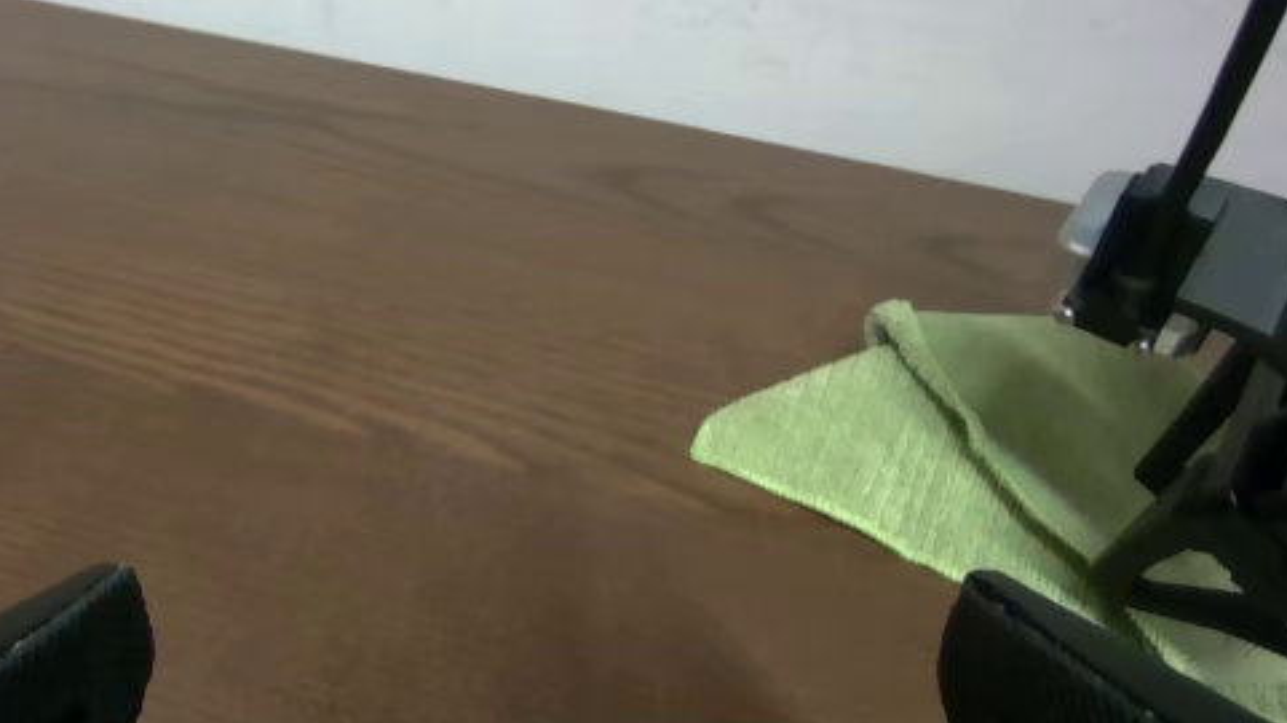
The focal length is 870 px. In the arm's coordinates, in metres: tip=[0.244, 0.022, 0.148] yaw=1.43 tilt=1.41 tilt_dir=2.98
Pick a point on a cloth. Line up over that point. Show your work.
Cloth: at (956, 440)
Where the gripper would land: below the picture
Error right in the picture ≈ 0.201 m
Error up in the picture ≈ 0.209 m
Picture right, in the arm's axes = (cos(yaw), sin(yaw)) = (cos(1.43), sin(1.43)) = (0.140, 0.990)
Picture up, in the arm's axes = (-sin(yaw), cos(yaw)) = (-0.990, 0.140)
Move = error right * picture right + error up * picture up = 0.201 * (0.140, 0.990) + 0.209 * (-0.990, 0.140) = (-0.179, 0.228) m
Goal = tip + move = (0.244, 0.022) + (-0.179, 0.228) = (0.065, 0.250) m
Distance to move = sqrt((-0.179)^2 + 0.228^2) = 0.290 m
Lined up before moving (within 0.02 m)? 0.290 >= 0.02, so no
